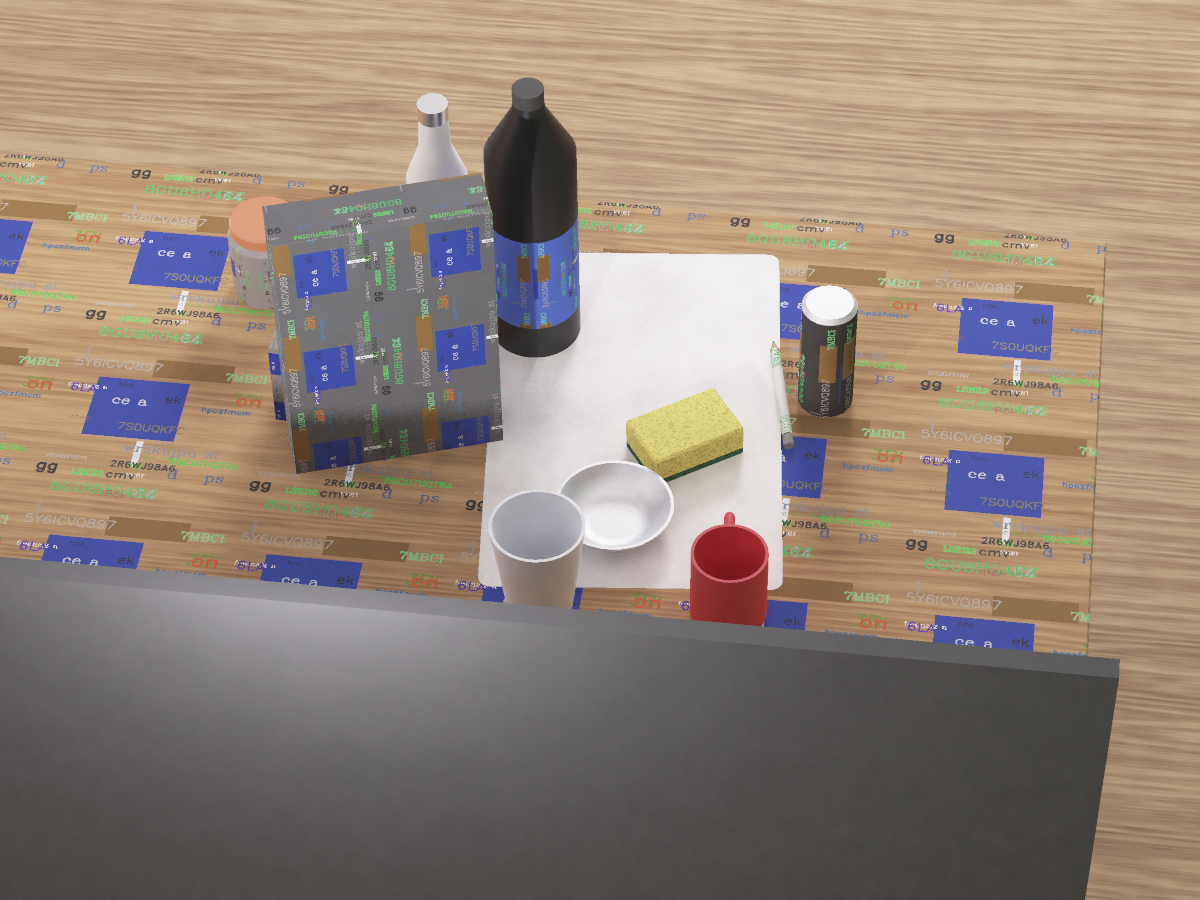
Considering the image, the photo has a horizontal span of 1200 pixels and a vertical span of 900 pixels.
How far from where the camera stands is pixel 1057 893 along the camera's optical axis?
119.44 inches

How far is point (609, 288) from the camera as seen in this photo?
348.2 cm

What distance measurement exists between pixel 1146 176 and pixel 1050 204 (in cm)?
14.0

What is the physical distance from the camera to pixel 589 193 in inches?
178.80

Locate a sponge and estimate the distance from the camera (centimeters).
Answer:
[685,435], 329.7 centimeters

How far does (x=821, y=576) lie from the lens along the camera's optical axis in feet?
10.569

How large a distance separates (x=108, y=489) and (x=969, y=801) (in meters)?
0.894

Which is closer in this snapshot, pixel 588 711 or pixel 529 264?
pixel 588 711

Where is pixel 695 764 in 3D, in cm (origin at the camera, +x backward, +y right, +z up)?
(-296.6, 8.1, -26.8)

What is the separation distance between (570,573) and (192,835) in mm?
414

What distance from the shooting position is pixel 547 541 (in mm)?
3192

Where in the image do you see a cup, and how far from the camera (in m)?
(538, 547), 3.198 m

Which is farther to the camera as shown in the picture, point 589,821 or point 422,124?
point 422,124

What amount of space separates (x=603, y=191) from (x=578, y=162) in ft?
0.214

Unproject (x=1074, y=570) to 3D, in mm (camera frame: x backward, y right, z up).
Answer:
(-3223, 439, -111)

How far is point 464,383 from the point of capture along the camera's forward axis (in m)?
3.274

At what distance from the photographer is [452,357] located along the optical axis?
3246 millimetres

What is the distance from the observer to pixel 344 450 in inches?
130.13

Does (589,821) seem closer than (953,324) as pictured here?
Yes
